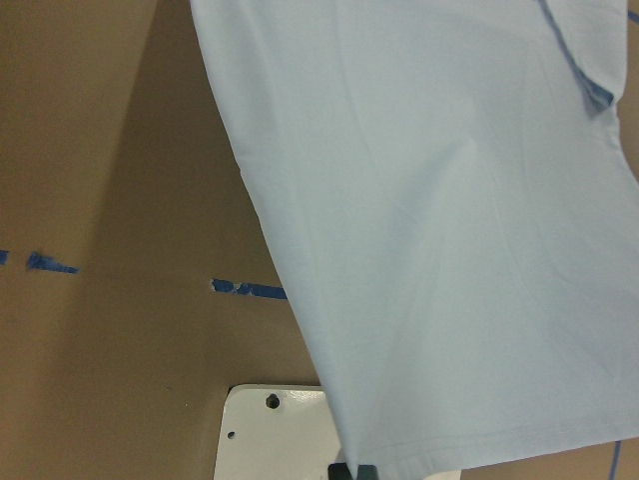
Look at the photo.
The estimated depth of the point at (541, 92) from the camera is 49.2 centimeters.
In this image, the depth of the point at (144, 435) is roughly 37.2 centimeters.
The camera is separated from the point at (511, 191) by 44.4 centimeters.
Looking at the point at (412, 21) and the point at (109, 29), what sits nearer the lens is the point at (109, 29).
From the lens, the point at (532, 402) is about 36.6 centimeters away.
